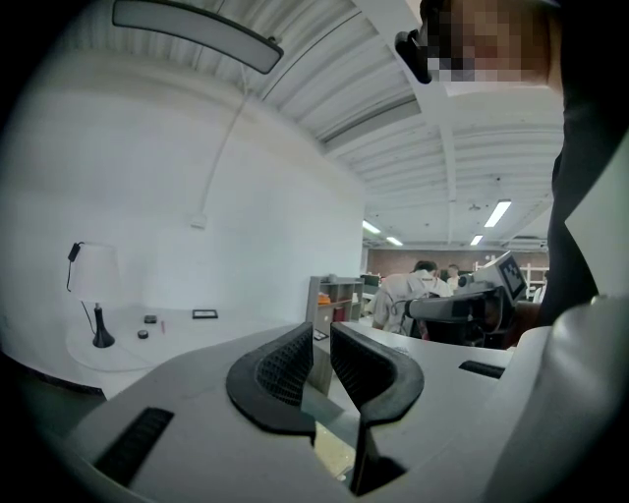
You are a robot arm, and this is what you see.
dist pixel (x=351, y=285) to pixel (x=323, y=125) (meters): 1.87
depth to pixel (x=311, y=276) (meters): 1.45
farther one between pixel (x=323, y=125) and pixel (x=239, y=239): pixel (x=323, y=125)
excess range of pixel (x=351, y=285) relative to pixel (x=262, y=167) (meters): 0.71
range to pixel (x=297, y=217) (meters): 1.32
